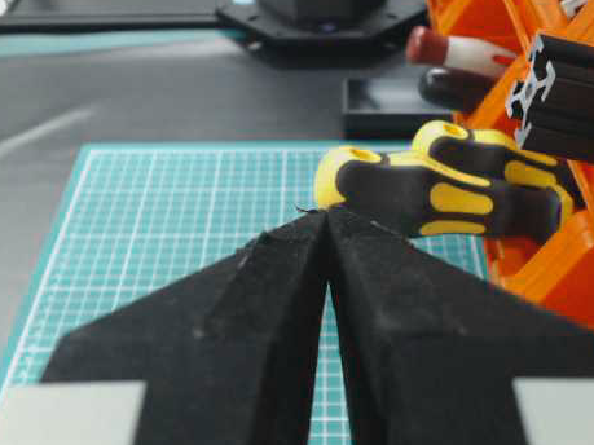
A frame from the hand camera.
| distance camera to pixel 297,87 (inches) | 26.5 |
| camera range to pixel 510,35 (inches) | 16.4 |
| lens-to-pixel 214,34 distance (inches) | 29.0 |
